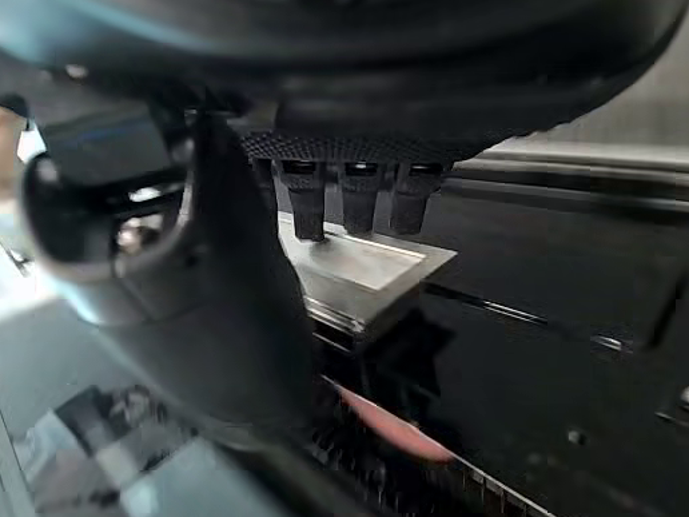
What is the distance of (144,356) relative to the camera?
7.0 centimetres

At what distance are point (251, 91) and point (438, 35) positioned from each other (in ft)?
0.083

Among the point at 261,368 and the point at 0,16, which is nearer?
the point at 0,16

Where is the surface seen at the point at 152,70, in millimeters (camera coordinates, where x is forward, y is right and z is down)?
(51, -24, -23)

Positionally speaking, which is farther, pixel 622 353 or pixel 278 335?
pixel 622 353

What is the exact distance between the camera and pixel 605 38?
0.048m

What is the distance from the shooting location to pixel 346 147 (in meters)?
0.083

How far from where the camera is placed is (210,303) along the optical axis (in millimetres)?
65

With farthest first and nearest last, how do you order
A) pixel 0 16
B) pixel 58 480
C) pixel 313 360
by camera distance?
1. pixel 58 480
2. pixel 313 360
3. pixel 0 16

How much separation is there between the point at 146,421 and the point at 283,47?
8.93 inches

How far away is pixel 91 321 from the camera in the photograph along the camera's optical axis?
0.207 ft

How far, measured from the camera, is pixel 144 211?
0.204 feet

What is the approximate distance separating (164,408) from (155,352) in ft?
0.597

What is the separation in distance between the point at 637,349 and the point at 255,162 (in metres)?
0.211

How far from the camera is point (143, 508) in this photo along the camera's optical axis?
0.171 m

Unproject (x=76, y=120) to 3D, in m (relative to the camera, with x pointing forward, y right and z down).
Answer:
(0.052, -0.034, -0.017)

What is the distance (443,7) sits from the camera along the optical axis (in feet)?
0.148

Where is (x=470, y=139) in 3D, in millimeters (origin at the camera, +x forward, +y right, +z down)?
(69, 21, -20)

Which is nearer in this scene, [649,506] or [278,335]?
[278,335]

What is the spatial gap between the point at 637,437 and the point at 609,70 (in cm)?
17.7

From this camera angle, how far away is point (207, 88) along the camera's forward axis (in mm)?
55

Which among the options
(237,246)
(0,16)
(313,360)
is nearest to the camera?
(0,16)

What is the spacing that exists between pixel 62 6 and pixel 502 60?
49 mm
